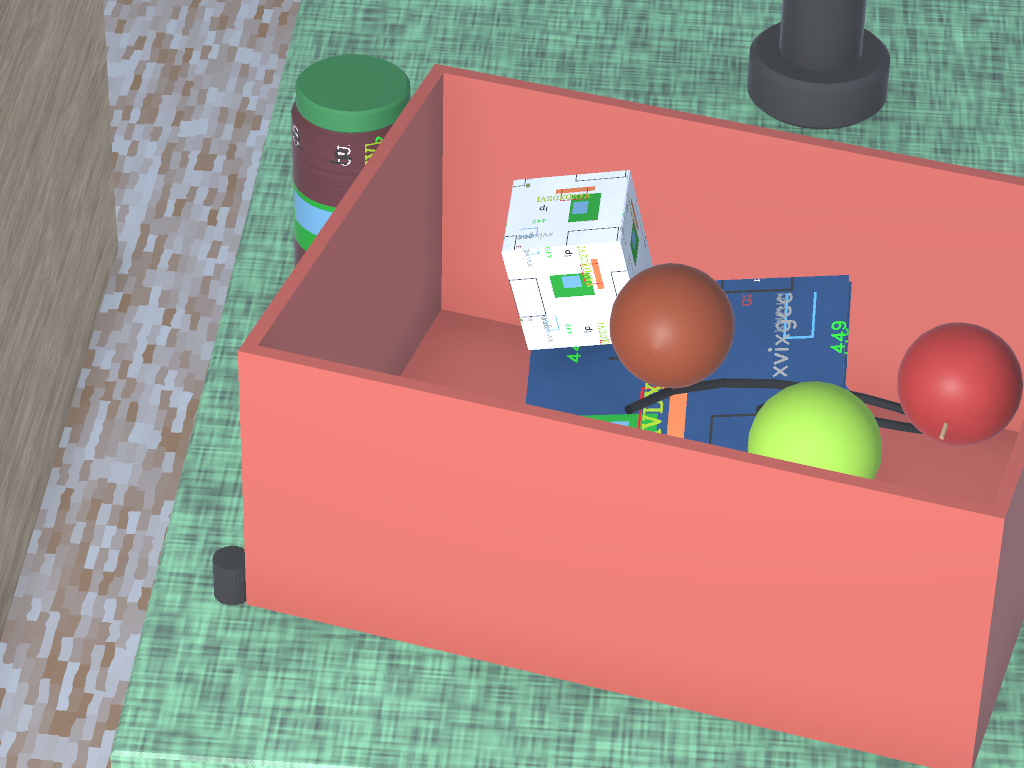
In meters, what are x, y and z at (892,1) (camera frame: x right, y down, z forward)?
(0.264, -0.265, 2.410)

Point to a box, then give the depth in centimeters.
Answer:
(572, 254), 190.6 centimeters

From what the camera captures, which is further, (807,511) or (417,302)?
(417,302)

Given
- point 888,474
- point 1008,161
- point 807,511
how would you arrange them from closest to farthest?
1. point 807,511
2. point 888,474
3. point 1008,161

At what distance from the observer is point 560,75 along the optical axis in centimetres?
232.4

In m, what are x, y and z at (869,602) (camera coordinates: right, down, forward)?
(0.179, 0.109, 1.738)

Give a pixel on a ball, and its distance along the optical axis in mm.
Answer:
[672, 325], 1817 mm

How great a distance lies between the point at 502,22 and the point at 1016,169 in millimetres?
375

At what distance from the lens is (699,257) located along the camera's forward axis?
201.6 cm

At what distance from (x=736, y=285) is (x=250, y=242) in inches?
13.83

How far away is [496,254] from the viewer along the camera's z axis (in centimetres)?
206.3

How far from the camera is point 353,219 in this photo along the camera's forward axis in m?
1.894

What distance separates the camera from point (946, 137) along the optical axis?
2.271 metres

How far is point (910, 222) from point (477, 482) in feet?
1.088

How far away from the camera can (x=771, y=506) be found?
172.4 cm

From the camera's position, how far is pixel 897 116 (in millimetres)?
2291

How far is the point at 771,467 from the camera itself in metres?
1.710

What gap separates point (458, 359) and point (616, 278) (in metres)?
0.176
